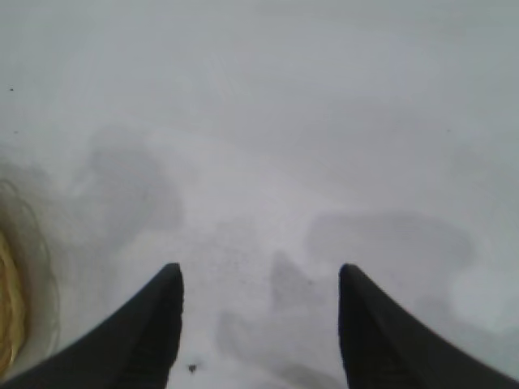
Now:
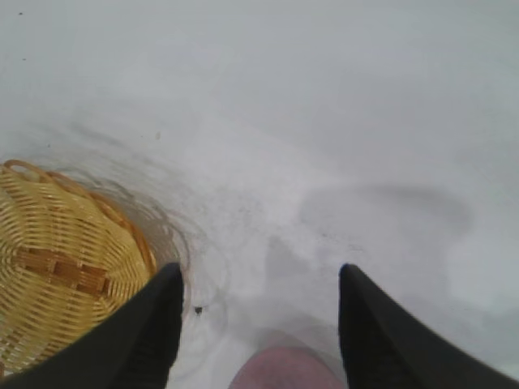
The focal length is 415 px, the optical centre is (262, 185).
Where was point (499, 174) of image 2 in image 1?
[469, 212]
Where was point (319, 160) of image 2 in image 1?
[299, 210]
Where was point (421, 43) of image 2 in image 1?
[383, 94]
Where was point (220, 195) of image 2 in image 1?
[207, 250]
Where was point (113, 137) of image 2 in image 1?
[100, 201]
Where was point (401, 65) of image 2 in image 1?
[367, 115]
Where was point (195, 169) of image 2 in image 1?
[180, 227]
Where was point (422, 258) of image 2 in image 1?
[406, 300]
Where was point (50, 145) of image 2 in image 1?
[40, 213]
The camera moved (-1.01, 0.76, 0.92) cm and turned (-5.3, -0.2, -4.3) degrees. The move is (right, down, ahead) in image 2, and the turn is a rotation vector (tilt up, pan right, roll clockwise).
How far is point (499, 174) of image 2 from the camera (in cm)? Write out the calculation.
In image 1: (469, 212)
Lens distortion: small
Corrected for the turn = (469, 212) rotated by (5.3, 0.2, 4.3) degrees = (469, 189)
Parallax in x = 469 - 499 = -30 px
Pixels from centre = 469 - 262 = 207 px
Depth = (focal length * move right - pixels from centre * move ahead) / parallax = (415 * (-1.01) - 207 * 0.92) / (-30) = (-419.15 - 190.44) / (-30) = -609.59 / (-30) = 20.3 cm
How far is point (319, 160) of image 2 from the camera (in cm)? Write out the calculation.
In image 1: (299, 210)
Lens distortion: small
Corrected for the turn = (299, 210) rotated by (5.3, 0.2, 4.3) degrees = (300, 174)
Parallax in x = 300 - 319 = -19 px
Pixels from centre = 300 - 262 = 38 px
Depth = (focal length * move right - pixels from centre * move ahead) / parallax = (415 * (-1.01) - 38 * 0.92) / (-19) = (-419.15 - 34.96) / (-19) = -454.11 / (-19) = 23.9 cm
